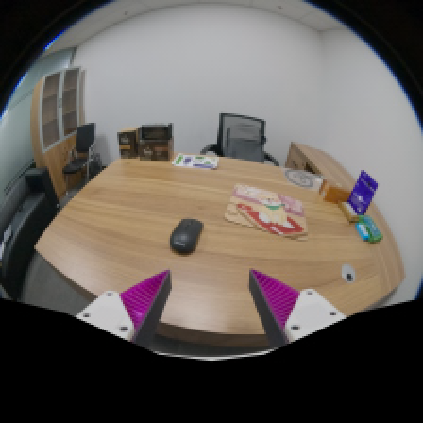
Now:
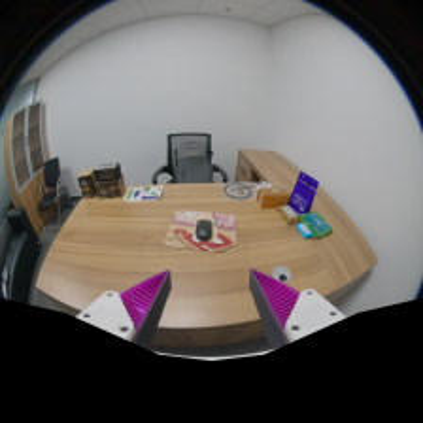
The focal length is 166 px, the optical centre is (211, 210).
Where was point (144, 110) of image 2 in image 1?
[195, 87]
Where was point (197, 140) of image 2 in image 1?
[251, 124]
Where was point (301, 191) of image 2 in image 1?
[360, 191]
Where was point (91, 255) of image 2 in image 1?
[121, 219]
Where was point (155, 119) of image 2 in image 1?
[206, 98]
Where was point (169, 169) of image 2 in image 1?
[217, 148]
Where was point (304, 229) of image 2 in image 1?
[363, 230]
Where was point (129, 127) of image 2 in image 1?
[177, 101]
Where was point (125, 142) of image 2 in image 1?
[171, 116]
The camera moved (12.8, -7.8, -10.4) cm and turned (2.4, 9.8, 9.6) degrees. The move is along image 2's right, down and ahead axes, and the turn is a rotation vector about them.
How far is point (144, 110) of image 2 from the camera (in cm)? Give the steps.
In image 1: (195, 87)
Lens distortion: too large to triangulate
Depth ≈ 148.4 cm
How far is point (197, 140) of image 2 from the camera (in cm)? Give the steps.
In image 1: (251, 124)
Lens distortion: too large to triangulate
Depth ≈ 147.6 cm
